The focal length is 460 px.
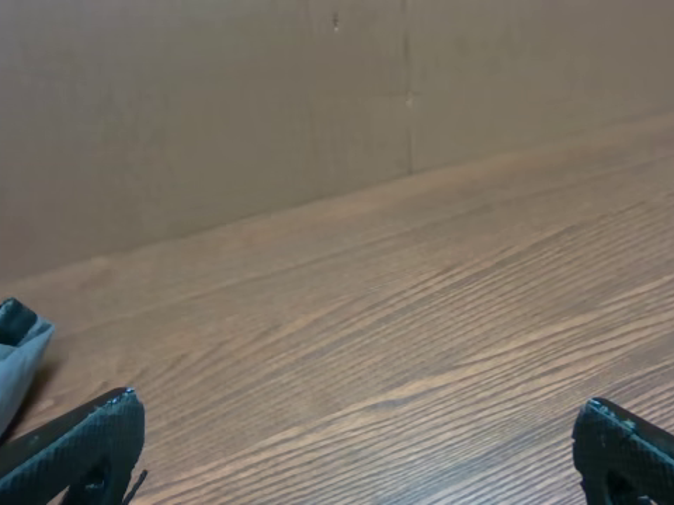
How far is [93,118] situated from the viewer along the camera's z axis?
512 millimetres

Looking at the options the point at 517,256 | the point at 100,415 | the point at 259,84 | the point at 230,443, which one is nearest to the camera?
the point at 100,415

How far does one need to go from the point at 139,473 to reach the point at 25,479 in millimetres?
267

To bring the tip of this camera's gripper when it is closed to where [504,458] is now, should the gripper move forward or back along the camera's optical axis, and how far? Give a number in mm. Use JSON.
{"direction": "forward", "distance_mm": 172}

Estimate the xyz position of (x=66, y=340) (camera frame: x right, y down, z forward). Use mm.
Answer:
(-250, 82, 435)

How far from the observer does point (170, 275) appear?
516 mm

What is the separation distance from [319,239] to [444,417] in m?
0.289

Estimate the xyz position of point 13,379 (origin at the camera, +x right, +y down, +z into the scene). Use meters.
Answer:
(-0.229, 0.090, 0.334)

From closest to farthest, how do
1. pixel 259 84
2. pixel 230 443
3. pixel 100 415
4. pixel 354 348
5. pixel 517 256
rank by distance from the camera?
1. pixel 100 415
2. pixel 230 443
3. pixel 354 348
4. pixel 517 256
5. pixel 259 84

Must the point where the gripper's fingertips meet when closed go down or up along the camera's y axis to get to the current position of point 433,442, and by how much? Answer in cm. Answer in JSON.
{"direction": "down", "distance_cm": 8.6}

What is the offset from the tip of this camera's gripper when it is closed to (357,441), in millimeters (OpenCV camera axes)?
(9, 88, 198)

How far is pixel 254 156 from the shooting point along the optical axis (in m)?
0.596

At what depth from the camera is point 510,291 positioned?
0.409 m

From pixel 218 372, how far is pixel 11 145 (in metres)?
0.349

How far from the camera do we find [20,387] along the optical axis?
33.9 cm

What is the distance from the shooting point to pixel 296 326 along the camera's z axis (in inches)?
15.97

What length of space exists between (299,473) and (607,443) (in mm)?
234

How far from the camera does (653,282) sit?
0.390 metres

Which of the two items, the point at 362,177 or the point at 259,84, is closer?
the point at 259,84

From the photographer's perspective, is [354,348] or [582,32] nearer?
[354,348]

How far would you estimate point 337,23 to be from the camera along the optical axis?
0.557 m

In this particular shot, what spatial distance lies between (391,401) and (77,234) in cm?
44.7

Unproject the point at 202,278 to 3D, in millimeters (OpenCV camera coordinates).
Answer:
(-144, 28, 500)

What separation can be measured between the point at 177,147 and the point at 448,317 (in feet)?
1.244

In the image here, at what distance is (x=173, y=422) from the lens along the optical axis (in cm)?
32.9

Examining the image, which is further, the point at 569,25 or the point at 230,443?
the point at 569,25

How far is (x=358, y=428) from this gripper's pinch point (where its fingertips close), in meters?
0.223
